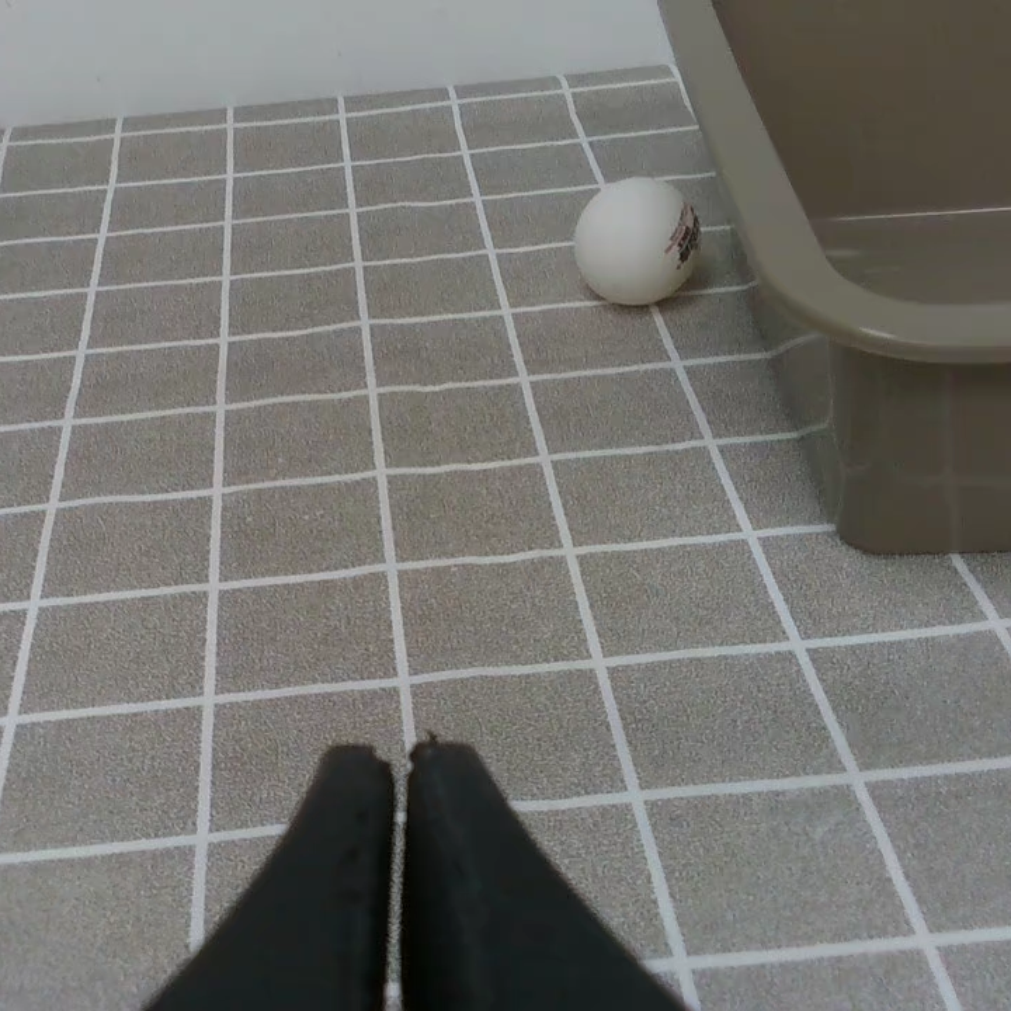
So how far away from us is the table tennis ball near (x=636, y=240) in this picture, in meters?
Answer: 0.400 meters
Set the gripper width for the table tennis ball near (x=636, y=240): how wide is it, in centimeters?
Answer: 3.9 centimeters
